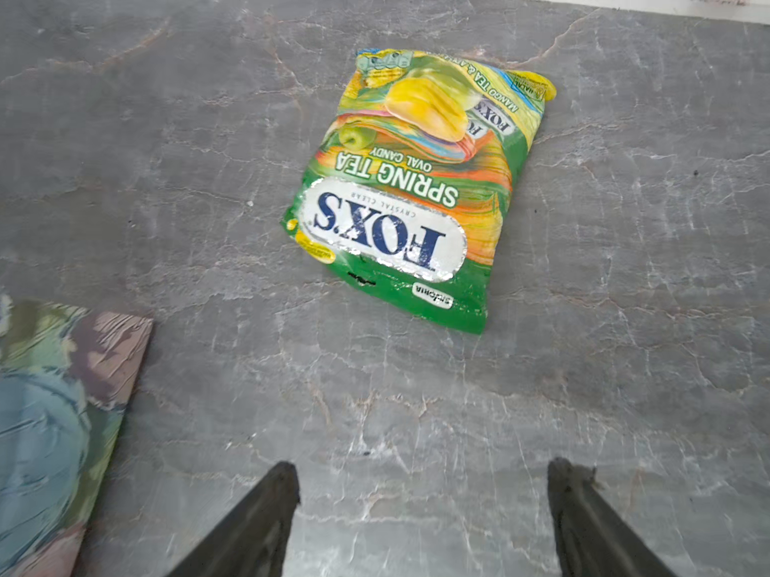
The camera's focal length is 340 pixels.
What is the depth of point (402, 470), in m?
0.182
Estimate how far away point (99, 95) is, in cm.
28.6
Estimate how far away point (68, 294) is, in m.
0.240
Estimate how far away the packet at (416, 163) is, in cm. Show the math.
Actual size ≈ 14.1 cm
Edge pixels: (376, 296), (449, 56)
Size in the image = √((449 - 376)² + (296 - 56)²) = 251 px
Distance = focal length × actual size / size in the image = 340 × 14.1 / 251 = 19.1 cm
